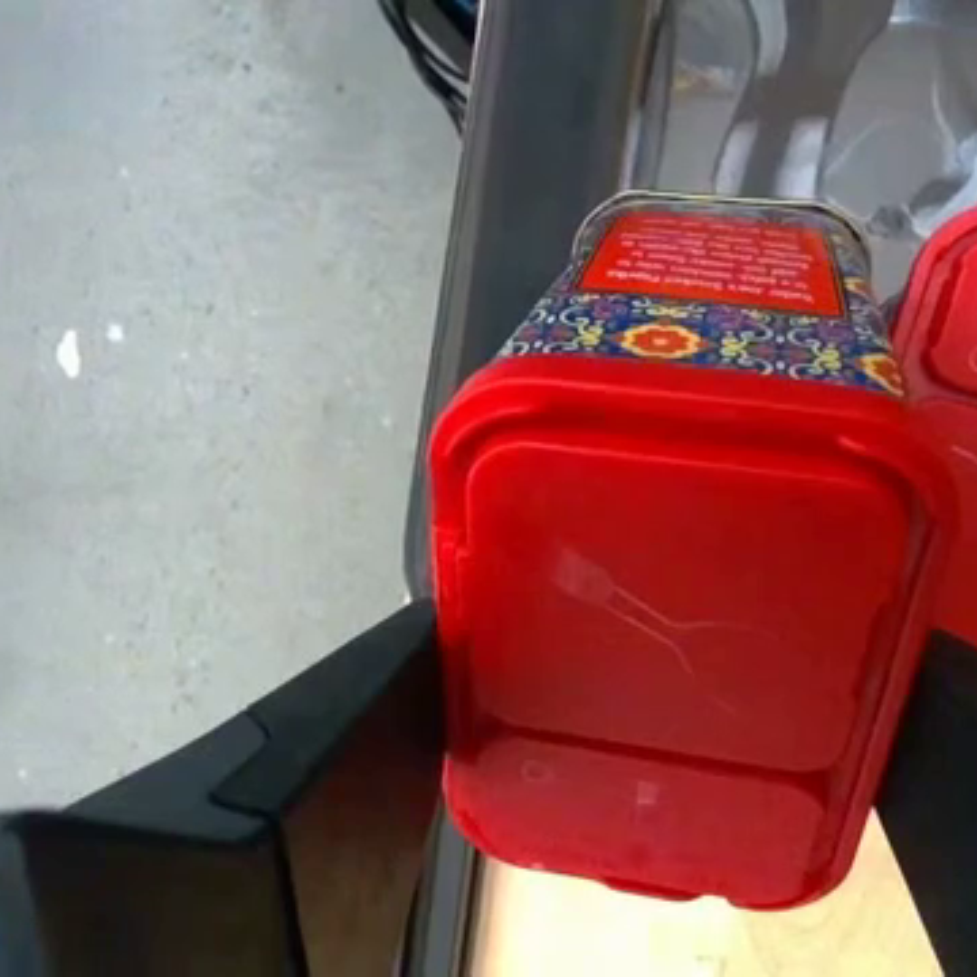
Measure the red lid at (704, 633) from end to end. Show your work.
True span ≈ 4.7 cm
Edges: (437, 600), (916, 660)
Span in pixels = √((916 − 437)² + (660 − 600)²) = 483 px
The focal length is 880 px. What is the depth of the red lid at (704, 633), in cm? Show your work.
Depth = focal length × true span ÷ span in pixels = 880 × 4.7 ÷ 483 = 8.6 cm
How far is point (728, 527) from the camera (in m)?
0.078
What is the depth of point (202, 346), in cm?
118.0
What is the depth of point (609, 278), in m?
0.100
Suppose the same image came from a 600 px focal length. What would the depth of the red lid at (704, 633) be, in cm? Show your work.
Depth = focal length × true span ÷ span in pixels = 600 × 4.7 ÷ 483 = 5.8 cm
